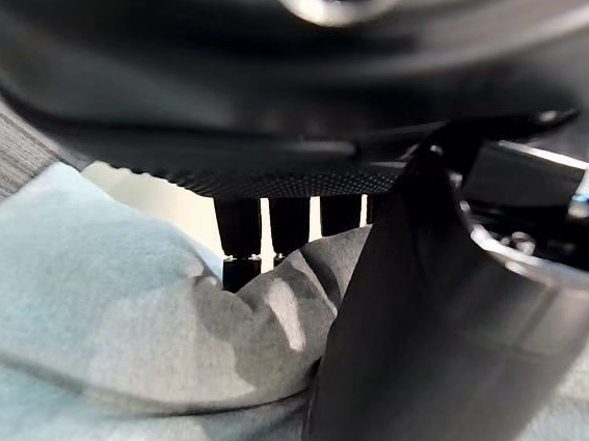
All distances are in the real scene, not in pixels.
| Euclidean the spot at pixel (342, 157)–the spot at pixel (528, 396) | 6 cm |
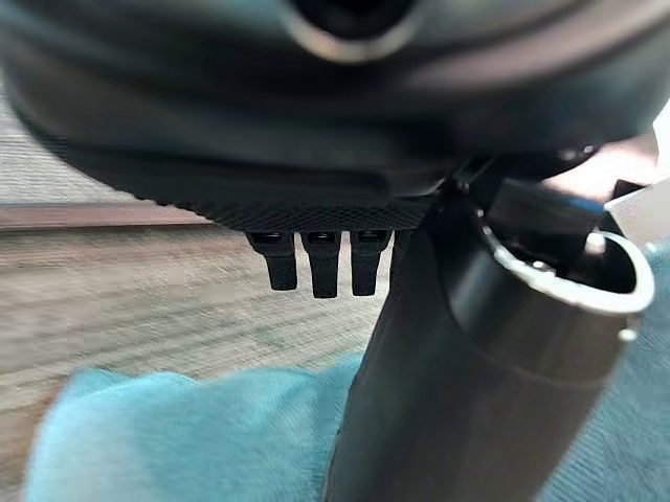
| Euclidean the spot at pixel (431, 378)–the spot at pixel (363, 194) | 4 cm |
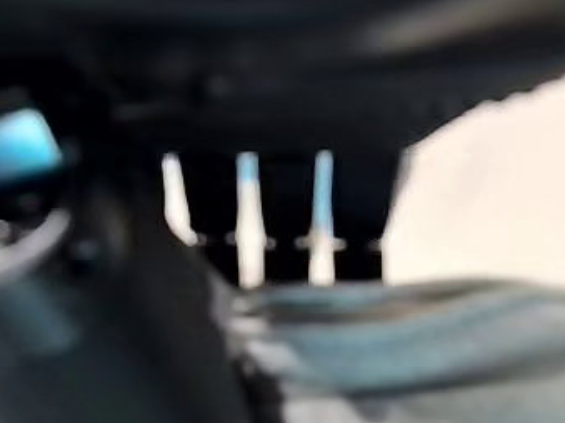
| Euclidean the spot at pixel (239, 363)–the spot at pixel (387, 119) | 6 cm |
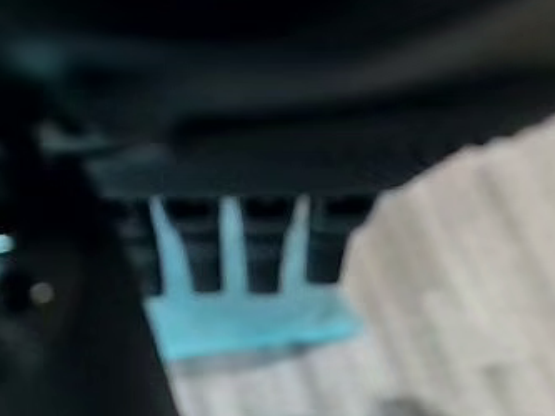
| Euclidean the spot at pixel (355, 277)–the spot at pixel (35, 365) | 62 cm |
